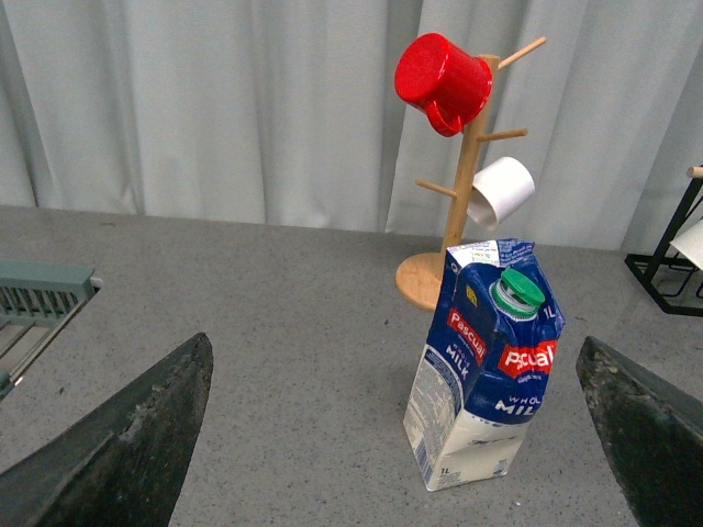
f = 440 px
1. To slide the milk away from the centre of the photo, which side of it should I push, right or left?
Left
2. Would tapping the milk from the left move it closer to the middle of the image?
No
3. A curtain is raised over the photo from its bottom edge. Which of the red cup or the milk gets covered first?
The milk
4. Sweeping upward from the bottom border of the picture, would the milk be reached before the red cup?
Yes
